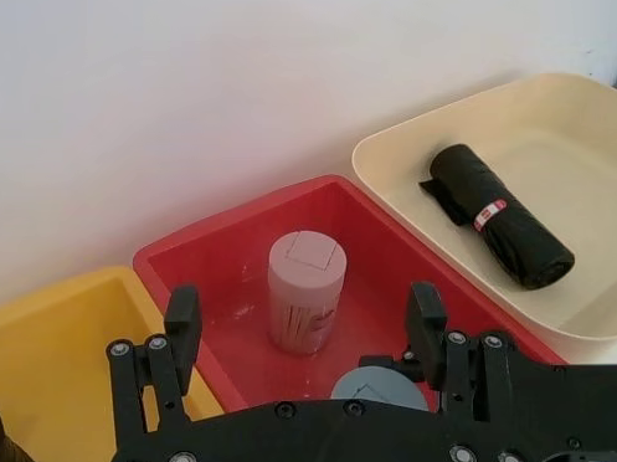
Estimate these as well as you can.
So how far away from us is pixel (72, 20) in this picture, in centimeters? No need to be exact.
Approx. 26 cm.
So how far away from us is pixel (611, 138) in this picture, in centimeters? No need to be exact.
Approx. 56 cm.
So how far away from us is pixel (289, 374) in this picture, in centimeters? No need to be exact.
Approx. 35 cm.
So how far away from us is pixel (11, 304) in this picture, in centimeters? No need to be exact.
Approx. 29 cm.
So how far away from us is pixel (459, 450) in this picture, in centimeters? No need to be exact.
Approx. 11 cm.
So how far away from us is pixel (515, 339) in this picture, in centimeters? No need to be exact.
Approx. 30 cm.
